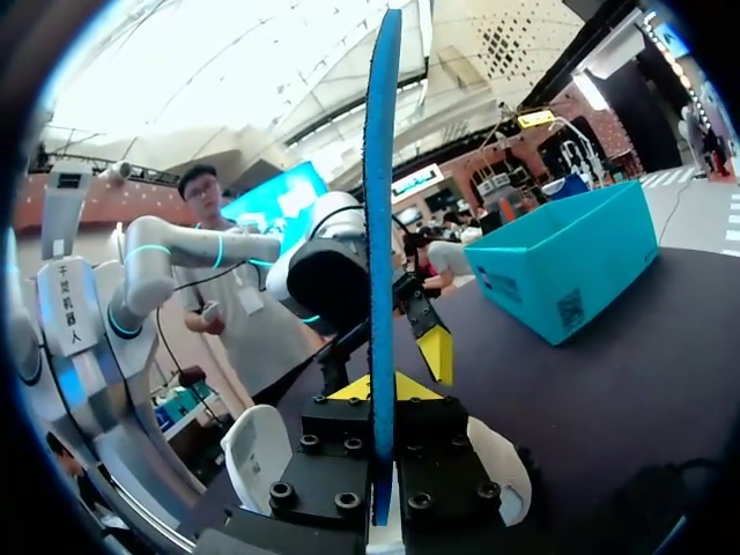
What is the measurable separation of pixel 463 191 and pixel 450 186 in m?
0.38

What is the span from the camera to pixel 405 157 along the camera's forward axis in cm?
647.6

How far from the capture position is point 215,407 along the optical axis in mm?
1608

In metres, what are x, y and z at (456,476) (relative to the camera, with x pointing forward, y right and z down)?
(0.051, 0.020, 0.054)

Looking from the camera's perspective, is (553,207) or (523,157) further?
(523,157)

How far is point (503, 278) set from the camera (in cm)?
38.1

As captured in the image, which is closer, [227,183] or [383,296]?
[383,296]

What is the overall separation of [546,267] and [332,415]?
0.920ft

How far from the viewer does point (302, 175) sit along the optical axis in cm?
144.0

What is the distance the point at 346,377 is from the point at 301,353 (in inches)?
34.61

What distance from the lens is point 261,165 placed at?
15.709ft

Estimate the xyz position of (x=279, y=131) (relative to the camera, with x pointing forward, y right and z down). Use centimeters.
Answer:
(447.4, -249.9, -358.5)

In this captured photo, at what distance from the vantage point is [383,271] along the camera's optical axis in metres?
0.07

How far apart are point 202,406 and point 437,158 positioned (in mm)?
7481

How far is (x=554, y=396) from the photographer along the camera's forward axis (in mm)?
194

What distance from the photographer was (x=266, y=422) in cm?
12.7

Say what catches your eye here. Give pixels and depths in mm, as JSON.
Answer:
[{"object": "insole", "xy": [380, 231], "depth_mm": 64}]

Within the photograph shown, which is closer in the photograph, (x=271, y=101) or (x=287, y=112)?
(x=271, y=101)
